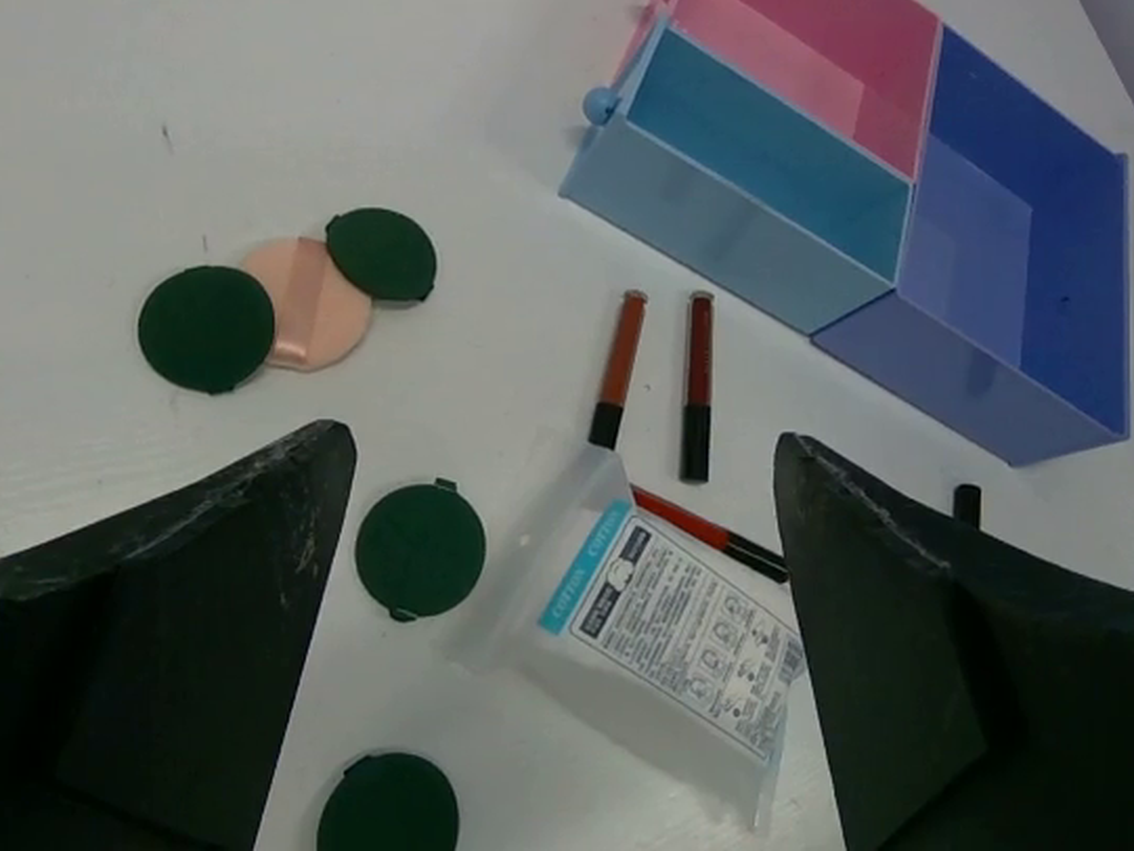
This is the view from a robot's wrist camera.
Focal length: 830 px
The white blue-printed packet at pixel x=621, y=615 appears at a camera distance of 32.4 cm.
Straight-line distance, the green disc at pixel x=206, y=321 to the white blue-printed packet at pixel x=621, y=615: 20.2 cm.
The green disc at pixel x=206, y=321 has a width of 5.0 cm.
